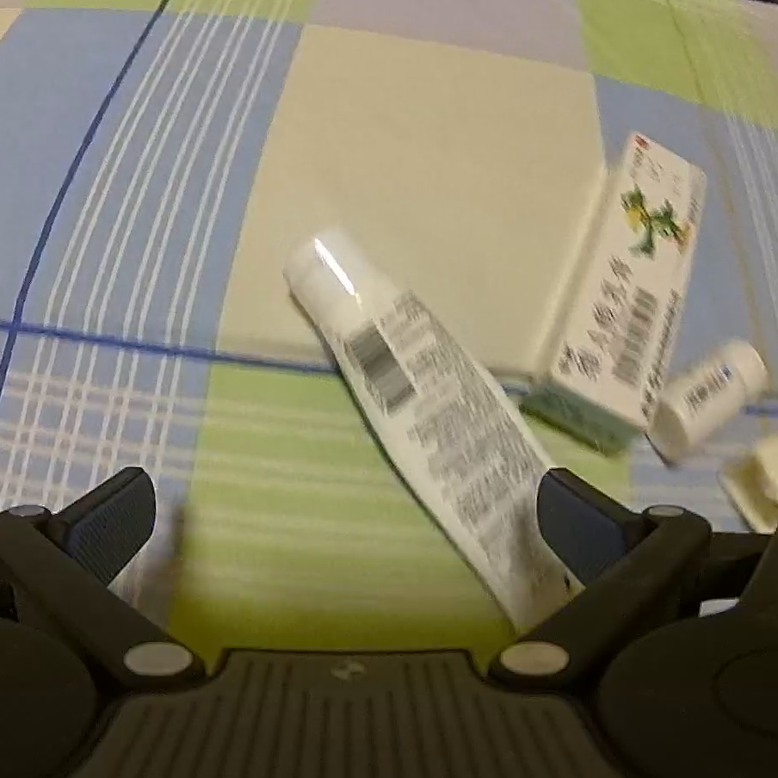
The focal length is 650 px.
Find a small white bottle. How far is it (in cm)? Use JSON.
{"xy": [719, 385], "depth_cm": 19.6}
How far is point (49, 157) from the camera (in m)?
0.233
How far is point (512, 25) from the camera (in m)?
0.302
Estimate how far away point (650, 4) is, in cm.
33.7
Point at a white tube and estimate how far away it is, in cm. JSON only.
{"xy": [447, 424], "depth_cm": 18.8}
